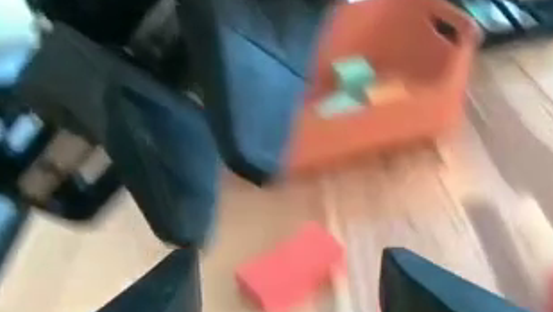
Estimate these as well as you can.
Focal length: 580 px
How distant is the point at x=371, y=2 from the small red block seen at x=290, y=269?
approx. 268mm
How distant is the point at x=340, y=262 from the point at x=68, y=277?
approx. 180mm
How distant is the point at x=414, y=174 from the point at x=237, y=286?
approx. 153mm
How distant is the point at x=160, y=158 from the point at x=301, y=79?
approx. 38mm
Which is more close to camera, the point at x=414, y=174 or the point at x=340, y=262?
the point at x=340, y=262
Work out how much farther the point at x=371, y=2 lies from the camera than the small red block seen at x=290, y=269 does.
approx. 169mm
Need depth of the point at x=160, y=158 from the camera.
approx. 135mm
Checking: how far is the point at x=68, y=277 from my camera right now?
approx. 379mm
